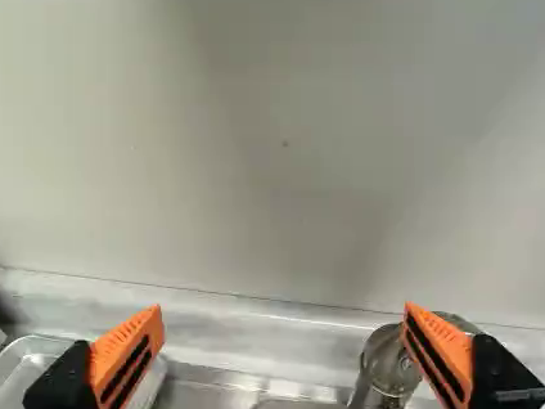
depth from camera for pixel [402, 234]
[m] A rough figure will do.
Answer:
0.29
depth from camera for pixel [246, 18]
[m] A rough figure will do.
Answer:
0.21
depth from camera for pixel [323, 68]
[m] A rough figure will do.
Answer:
0.22
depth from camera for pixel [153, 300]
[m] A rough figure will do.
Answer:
0.39
